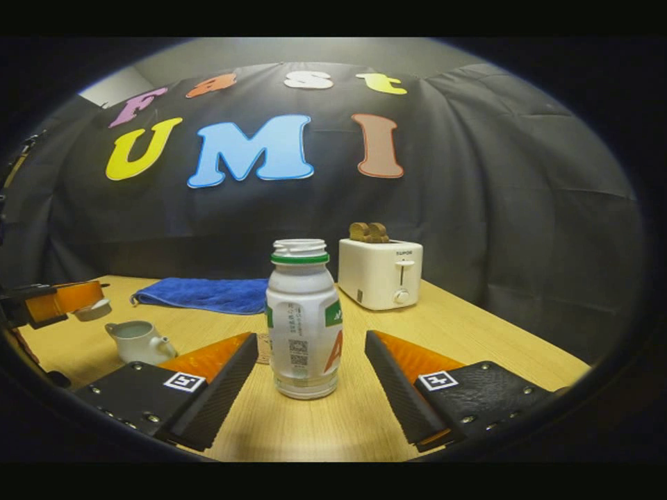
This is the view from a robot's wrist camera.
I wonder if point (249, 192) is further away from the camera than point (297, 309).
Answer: yep
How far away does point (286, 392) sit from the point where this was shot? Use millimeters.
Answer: 165 mm
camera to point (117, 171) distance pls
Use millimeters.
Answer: 509 mm
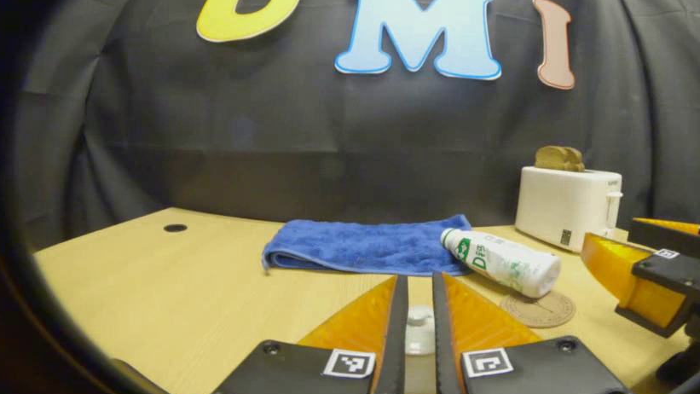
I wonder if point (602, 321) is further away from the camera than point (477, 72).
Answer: nope
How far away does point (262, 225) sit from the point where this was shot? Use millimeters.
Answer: 625 mm
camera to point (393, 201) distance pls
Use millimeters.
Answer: 609 mm
